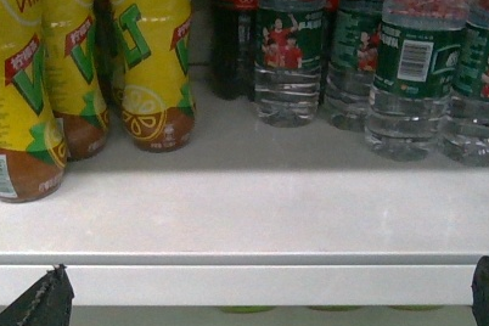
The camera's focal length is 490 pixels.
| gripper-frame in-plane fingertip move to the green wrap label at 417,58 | 14.2 cm to the right and 4.2 cm down |
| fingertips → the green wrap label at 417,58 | 33.7 cm |
